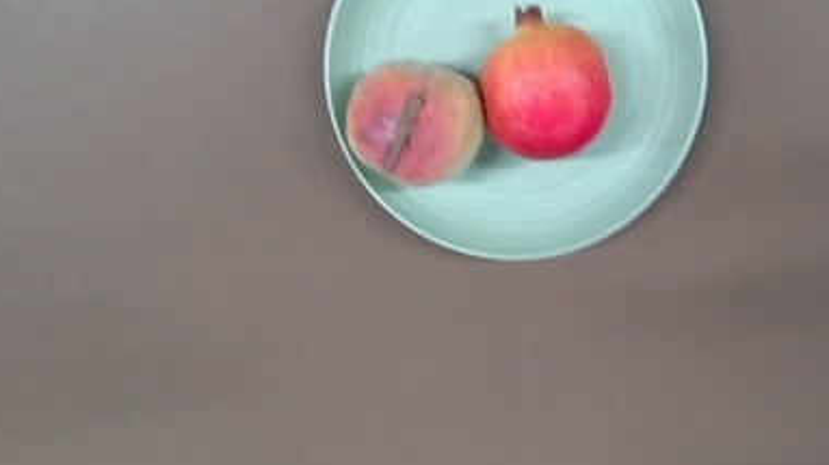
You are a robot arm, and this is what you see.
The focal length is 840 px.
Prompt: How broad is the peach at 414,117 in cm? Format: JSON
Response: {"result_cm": 7.2}

